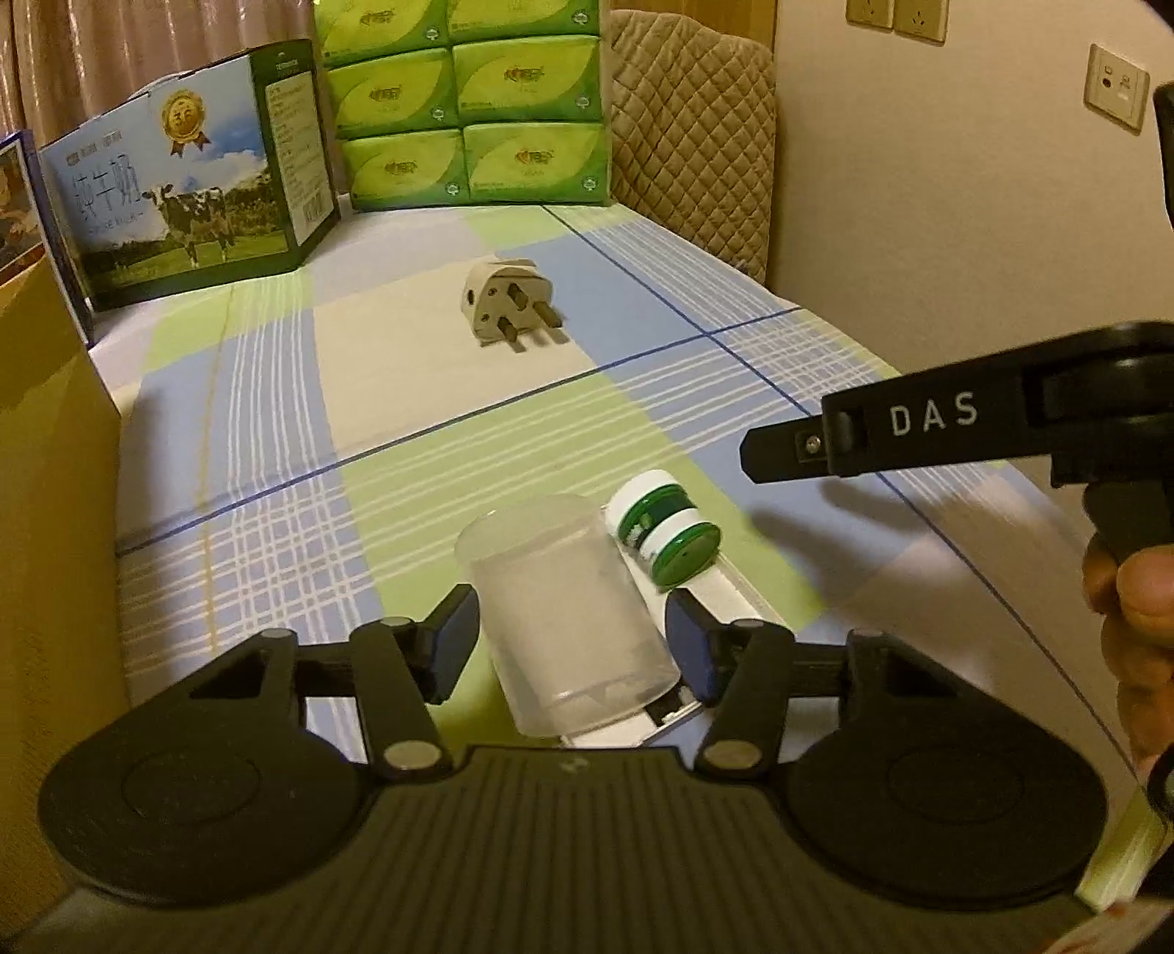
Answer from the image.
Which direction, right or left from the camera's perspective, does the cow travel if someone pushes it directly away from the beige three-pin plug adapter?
Left.
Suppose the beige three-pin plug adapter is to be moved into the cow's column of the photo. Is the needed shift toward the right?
No.
